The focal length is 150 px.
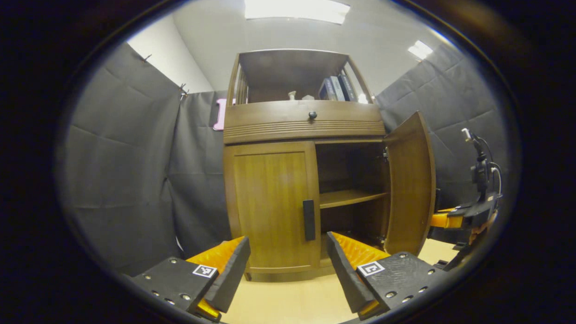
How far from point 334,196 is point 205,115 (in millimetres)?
1257

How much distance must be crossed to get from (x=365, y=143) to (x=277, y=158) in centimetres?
35.8

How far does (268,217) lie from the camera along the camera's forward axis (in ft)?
1.470

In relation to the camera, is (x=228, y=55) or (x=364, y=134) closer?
(x=364, y=134)

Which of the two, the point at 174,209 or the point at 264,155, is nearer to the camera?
the point at 264,155

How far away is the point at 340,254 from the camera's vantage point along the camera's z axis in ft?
0.322

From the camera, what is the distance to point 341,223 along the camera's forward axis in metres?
0.807

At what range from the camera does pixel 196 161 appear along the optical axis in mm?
985

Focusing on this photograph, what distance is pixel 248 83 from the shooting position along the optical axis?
0.888 m

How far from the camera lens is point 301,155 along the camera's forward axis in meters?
0.487

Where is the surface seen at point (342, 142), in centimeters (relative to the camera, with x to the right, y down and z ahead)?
(19.8, -8.0, 51.3)

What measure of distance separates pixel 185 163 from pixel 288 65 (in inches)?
41.49

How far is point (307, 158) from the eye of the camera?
1.593 ft

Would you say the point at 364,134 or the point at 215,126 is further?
the point at 215,126

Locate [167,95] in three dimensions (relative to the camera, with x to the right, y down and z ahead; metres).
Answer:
(-1.036, -0.654, 0.843)

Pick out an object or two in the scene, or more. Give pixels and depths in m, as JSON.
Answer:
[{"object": "wooden shoe cabinet", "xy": [272, 204], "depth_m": 0.454}]

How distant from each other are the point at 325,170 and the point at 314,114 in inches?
16.92

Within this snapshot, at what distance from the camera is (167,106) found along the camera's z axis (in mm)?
851
